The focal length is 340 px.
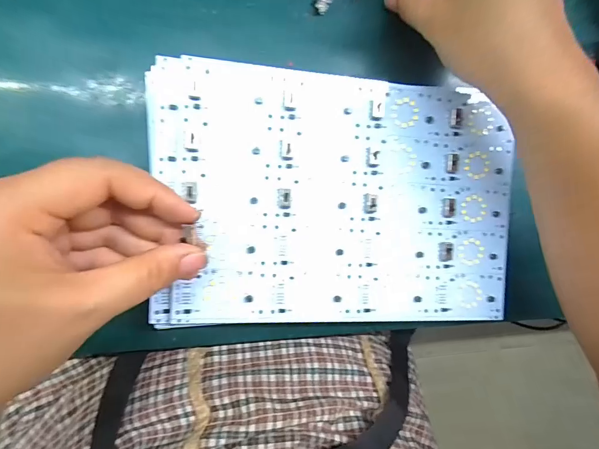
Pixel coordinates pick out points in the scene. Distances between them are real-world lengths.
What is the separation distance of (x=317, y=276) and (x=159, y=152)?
0.130 m

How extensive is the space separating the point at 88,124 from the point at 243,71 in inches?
4.19

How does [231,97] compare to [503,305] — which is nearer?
[231,97]

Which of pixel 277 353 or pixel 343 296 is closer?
pixel 343 296

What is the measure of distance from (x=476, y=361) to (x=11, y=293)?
133.2 cm

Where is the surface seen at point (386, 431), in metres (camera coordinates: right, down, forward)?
(0.065, 0.153, 0.253)

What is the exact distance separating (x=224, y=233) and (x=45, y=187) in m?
0.107

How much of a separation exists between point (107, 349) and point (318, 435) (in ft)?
0.491

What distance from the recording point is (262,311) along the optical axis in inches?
8.90

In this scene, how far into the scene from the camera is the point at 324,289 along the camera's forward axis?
23.4cm

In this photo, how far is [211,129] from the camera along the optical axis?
216 mm

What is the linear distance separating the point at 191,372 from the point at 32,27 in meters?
0.251

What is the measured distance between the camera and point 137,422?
235 millimetres

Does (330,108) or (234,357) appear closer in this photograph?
(330,108)

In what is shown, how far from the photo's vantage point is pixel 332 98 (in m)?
0.230

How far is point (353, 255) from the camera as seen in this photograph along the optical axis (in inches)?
9.38

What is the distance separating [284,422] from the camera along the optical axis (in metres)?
0.230

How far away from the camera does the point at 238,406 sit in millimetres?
237

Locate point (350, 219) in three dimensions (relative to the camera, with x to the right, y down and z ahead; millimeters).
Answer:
(35, -3, 237)

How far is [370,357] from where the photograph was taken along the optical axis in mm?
299

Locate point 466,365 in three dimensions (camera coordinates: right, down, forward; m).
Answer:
(0.579, 0.489, 1.193)
